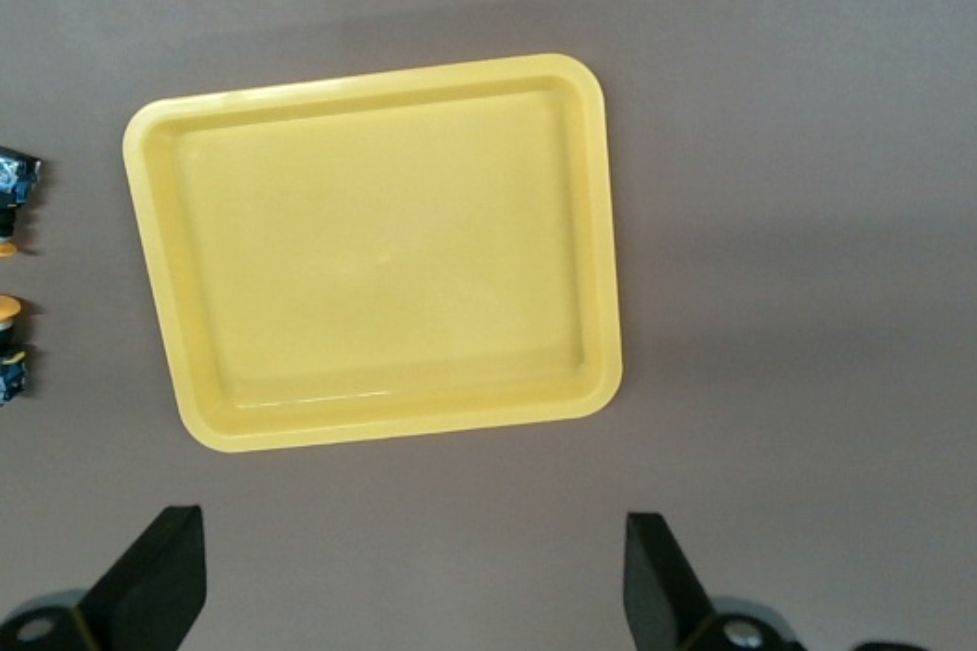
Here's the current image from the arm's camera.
please estimate depth for the yellow tray located at column 380, row 252
Give it in centimetres. Digits only.
54.0

Does the yellow tray located at column 380, row 252 fit in 20 centimetres of space side to side?
no

